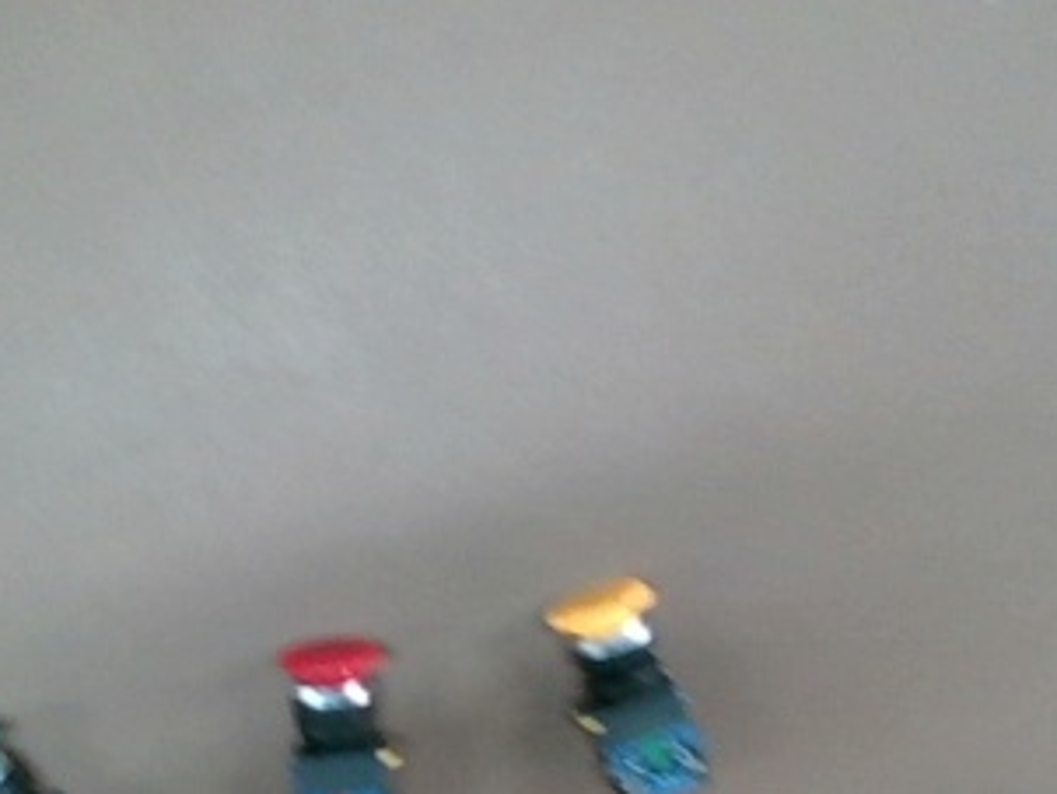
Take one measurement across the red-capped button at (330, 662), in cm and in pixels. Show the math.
True size ≈ 3.9 cm
Edges: (281, 662), (386, 662)
Apparent size = 386 − 281 = 105 px
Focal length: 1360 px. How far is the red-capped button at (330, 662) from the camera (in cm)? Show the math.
Distance = focal length × true size ÷ apparent size = 1360 × 3.9 ÷ 105 = 50.5 cm
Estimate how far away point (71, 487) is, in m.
0.502
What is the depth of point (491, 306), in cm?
50.6
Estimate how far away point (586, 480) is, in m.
0.517
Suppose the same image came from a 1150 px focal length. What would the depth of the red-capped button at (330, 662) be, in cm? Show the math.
Distance = focal length × true size ÷ apparent size = 1150 × 3.9 ÷ 105 = 42.7 cm
